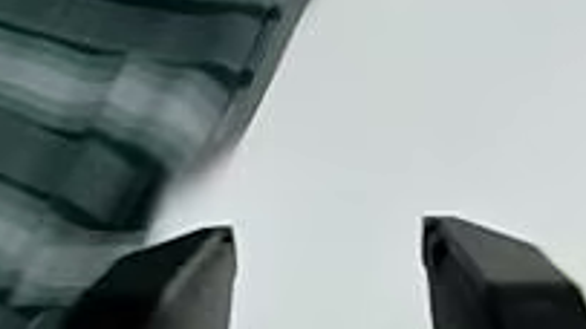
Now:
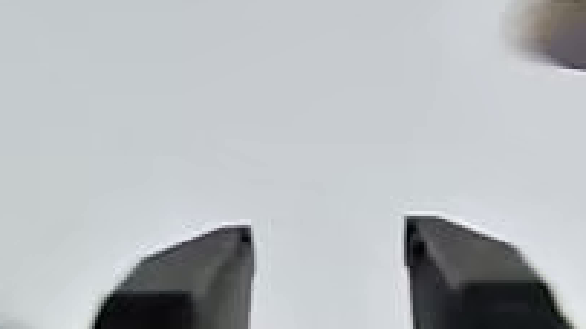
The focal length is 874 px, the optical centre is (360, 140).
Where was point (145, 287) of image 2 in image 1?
on the gripper
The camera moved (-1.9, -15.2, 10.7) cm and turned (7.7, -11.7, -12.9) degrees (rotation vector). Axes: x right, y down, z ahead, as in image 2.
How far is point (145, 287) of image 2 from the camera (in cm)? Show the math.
Same point in image 1: it moves with the camera, so can't triangulate
Depth by eye: about 7.9 cm
